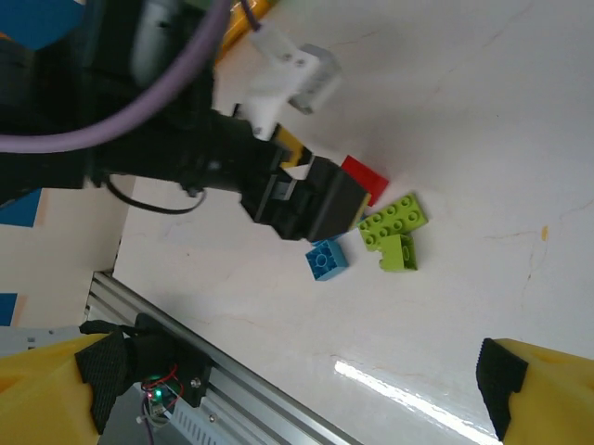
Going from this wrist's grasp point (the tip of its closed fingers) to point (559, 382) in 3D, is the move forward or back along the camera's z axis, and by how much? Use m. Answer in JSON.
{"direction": "back", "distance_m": 0.027}

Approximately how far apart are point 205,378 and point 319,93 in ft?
1.316

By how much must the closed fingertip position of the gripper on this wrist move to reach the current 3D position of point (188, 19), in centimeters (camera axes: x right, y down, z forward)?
(-5.4, -13.5, 8.6)

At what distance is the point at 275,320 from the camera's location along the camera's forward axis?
1.421 feet

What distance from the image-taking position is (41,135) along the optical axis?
0.592 ft

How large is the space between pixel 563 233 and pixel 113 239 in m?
0.774

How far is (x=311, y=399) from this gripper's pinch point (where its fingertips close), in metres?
0.330

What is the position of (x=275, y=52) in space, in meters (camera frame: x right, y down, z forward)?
(-0.015, -0.126, 0.269)

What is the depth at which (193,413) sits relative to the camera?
0.501m

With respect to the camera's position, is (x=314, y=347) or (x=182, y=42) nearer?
(x=182, y=42)

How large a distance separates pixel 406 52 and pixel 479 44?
0.072 metres

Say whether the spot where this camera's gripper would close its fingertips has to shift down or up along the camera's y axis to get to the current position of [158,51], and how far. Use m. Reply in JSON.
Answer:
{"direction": "up", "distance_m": 0.121}

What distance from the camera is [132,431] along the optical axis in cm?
58.4

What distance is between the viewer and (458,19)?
1.135 feet

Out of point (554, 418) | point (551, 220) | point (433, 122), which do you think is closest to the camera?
point (554, 418)

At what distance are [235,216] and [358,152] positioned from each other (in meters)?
0.199

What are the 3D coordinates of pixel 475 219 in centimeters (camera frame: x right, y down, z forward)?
(15.4, -0.3, 31.0)

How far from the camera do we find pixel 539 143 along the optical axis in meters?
0.289

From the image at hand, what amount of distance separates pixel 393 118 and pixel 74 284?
2.271 ft

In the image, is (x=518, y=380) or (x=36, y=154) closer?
(x=518, y=380)

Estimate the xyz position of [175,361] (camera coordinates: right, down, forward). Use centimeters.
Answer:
(-17.1, 19.9, 51.9)

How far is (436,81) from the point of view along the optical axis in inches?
13.79

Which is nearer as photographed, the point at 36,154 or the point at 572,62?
the point at 36,154

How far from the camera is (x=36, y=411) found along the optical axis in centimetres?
6.6

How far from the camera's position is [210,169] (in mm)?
251

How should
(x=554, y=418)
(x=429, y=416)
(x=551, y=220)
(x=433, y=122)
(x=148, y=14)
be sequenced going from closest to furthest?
(x=554, y=418), (x=148, y=14), (x=551, y=220), (x=429, y=416), (x=433, y=122)

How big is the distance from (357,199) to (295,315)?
0.194m
